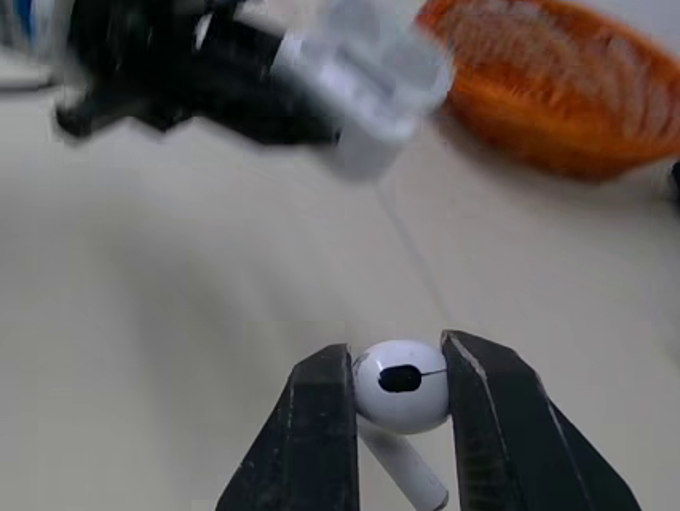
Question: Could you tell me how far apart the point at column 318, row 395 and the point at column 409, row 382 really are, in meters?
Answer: 0.022

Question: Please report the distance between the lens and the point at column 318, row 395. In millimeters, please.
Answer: 75

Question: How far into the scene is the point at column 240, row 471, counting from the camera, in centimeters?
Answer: 6.9

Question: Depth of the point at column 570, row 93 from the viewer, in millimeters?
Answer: 636

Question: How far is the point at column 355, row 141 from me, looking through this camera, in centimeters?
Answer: 20.7

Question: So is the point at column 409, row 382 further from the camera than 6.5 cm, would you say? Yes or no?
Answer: Yes

